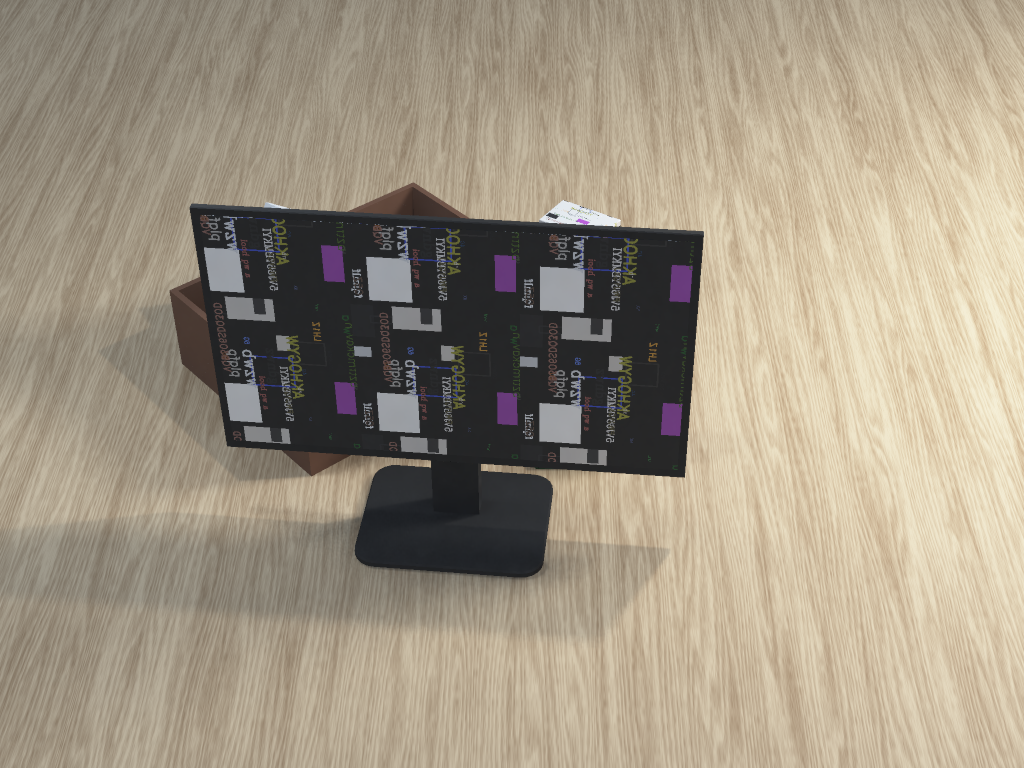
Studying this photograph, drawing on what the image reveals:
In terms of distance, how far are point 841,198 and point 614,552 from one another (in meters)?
0.854

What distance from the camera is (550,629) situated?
1.781m

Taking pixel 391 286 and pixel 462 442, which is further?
pixel 462 442

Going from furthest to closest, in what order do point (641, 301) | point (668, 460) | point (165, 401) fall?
point (165, 401), point (668, 460), point (641, 301)

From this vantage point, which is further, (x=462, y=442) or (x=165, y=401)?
(x=165, y=401)

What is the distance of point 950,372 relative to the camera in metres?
2.131

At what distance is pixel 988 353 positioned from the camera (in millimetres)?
2162

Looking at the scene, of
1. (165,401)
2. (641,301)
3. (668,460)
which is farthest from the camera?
(165,401)

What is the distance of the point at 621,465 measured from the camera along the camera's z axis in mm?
1824

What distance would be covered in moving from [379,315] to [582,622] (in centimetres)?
40.7

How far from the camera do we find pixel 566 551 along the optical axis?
6.154 feet

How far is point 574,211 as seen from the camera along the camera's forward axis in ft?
7.039

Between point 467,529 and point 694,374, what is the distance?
0.421m

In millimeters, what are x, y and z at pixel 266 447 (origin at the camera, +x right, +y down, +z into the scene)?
(-284, 74, 1869)

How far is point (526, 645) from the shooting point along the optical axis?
176.3cm

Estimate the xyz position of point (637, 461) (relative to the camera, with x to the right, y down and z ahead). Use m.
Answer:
(0.141, 0.087, 1.818)

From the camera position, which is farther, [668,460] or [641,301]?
[668,460]

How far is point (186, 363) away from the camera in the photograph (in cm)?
214.7

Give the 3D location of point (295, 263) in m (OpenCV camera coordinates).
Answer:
(-0.228, -0.127, 1.699)

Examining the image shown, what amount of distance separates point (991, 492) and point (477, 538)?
0.625 meters

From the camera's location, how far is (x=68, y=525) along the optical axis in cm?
191.7

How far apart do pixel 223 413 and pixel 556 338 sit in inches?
15.93

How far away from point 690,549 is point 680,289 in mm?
361
